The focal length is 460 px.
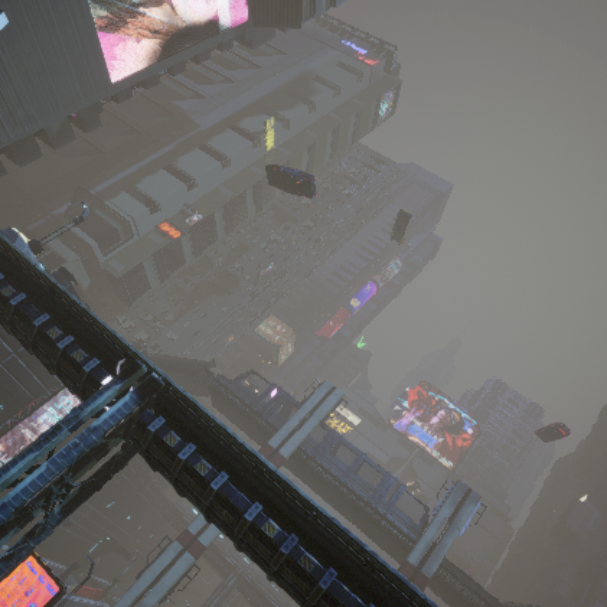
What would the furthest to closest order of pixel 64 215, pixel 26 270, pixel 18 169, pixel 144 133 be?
pixel 144 133, pixel 18 169, pixel 64 215, pixel 26 270

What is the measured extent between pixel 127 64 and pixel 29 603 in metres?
40.2

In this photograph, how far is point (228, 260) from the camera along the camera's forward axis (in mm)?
80188

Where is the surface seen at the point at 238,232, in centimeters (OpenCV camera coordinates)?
(-1104, -1135, 8044)

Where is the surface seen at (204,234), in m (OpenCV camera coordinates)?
(-13.34, -8.77, 63.52)

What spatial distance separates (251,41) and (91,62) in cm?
1986

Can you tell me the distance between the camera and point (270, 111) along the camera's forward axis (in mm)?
71377

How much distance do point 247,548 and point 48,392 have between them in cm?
2385

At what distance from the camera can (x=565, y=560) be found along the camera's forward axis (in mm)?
72478

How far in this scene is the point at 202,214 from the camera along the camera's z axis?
201 feet

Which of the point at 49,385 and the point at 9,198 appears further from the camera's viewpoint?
the point at 9,198

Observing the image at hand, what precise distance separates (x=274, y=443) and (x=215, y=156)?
41885mm

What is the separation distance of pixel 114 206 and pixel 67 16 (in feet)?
89.3

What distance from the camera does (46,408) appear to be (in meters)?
31.2

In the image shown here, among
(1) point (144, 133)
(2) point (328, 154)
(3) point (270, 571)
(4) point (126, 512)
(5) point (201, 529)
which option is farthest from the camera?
(2) point (328, 154)

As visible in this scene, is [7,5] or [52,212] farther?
[52,212]

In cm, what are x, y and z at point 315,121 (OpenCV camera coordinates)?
(172, -2722, 7540)

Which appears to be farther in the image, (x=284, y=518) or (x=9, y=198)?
(x=9, y=198)

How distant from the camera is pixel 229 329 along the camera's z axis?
78.8 metres

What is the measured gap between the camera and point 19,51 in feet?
99.4

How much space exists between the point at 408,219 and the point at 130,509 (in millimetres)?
45869

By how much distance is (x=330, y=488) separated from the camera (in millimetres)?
36796

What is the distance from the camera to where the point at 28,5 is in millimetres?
29585
